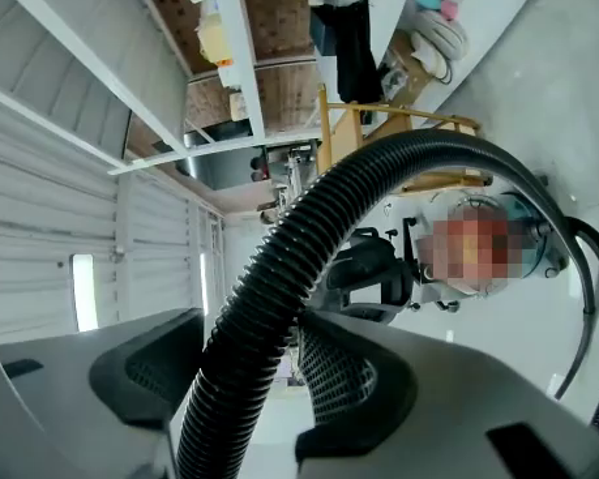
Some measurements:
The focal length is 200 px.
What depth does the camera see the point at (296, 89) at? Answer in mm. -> 1329 mm.
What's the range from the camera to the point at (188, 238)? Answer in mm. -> 3776 mm.
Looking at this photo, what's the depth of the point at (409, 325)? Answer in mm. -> 1559 mm.
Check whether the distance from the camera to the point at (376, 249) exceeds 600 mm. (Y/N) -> Y.
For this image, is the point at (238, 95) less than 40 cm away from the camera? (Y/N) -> N.
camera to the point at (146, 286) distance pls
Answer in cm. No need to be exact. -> 229 cm.
